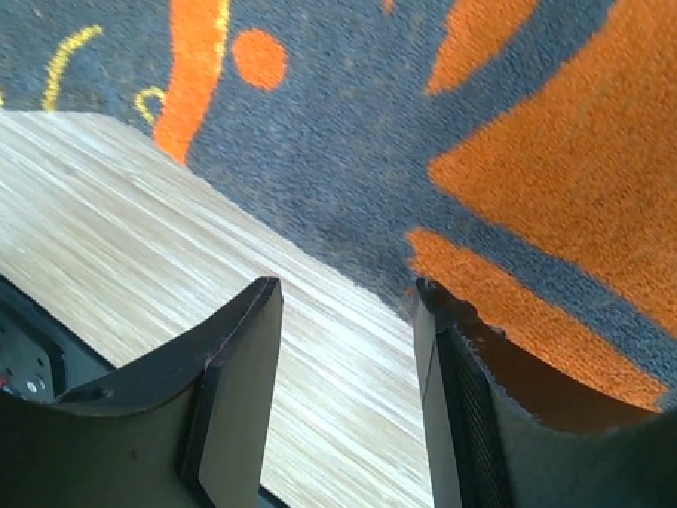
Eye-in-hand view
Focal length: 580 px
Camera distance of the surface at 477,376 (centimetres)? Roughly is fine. 9 cm.
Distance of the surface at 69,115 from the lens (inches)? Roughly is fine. 10 in.
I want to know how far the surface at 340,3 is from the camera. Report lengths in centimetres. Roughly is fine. 14 cm.
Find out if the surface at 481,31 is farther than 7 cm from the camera Yes.
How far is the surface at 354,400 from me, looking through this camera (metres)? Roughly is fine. 0.22 m.
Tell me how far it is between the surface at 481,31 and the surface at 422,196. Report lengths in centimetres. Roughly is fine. 4 cm.
